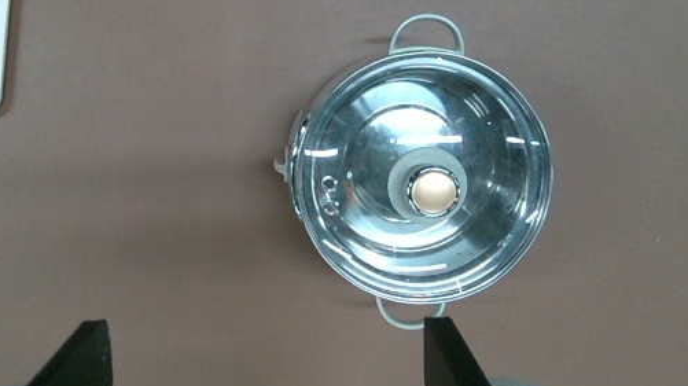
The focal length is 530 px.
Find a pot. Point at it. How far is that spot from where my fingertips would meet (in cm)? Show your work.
Where the fingertips would meet: pixel (267, 327), depth ≈ 16.4 cm
Pot: pixel (416, 169), depth ≈ 47.1 cm
Forward = object depth - fingertip depth = 47.1 - 16.4 = 30.7 cm
Right of the fingertips ≈ 11.2 cm
Down from the fingertips ≈ -2.8 cm
Total distance = √(forward² + right² + down²) = √(30.7² + 11.2² + (-2.8)²) = 32.8 cm
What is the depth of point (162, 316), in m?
0.66
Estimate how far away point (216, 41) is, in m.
0.63
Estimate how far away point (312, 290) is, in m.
0.65
